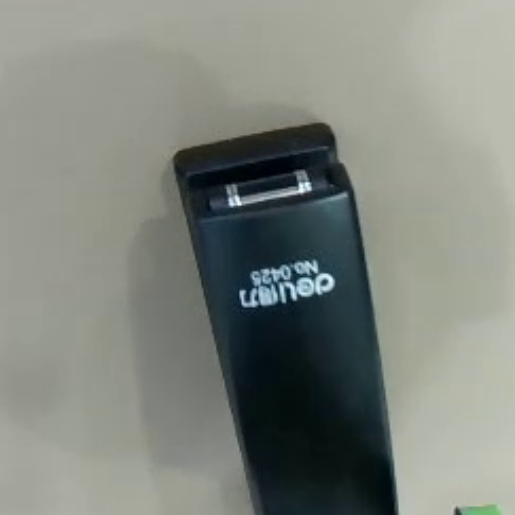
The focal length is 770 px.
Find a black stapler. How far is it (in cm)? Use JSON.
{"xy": [270, 204], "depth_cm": 12.4}
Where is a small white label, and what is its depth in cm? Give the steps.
Position in the image: (293, 282)
Edge pixels: (238, 293), (329, 275)
Size in pixels = √((329 − 238)² + (293 − 275)²) = 93 px
Actual size ≈ 1.5 cm
Distance from the camera = focal length × actual size ÷ size in pixels = 770 × 1.5 ÷ 93 = 12.4 cm
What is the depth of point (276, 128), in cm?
15.3
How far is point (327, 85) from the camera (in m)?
0.148
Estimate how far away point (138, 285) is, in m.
0.172
